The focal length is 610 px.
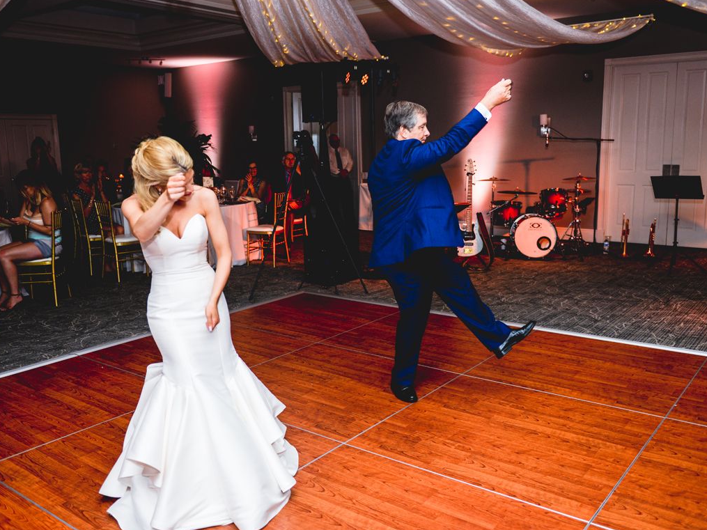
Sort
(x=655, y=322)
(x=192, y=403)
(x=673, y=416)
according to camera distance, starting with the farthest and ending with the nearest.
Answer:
(x=655, y=322) > (x=673, y=416) > (x=192, y=403)

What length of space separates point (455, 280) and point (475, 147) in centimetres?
702

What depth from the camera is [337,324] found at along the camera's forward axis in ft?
16.6

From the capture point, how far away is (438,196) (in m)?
3.24

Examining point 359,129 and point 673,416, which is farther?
point 359,129

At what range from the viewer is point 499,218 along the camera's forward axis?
8715 millimetres

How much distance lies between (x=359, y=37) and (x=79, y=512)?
13.3 feet

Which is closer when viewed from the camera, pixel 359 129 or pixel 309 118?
pixel 309 118

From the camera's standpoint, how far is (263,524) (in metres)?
2.31

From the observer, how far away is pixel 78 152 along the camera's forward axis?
1277cm

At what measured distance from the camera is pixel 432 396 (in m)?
3.51

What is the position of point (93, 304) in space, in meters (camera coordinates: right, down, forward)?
(-2.55, 0.39, 5.96)

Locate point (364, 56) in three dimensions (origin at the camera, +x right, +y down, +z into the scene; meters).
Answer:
(0.10, -1.87, 5.43)

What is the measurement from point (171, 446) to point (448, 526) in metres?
1.09

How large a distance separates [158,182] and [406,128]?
1.45 metres

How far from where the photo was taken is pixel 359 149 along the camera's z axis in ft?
36.6

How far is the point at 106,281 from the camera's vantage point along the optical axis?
7120mm

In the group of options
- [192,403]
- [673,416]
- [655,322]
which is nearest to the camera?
[192,403]

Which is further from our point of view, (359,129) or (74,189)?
(359,129)

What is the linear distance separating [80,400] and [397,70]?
27.4 ft

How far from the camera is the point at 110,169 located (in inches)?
526

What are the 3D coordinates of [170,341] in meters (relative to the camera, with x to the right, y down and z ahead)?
(-0.72, 0.30, 2.37)

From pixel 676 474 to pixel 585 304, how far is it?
3.11 meters
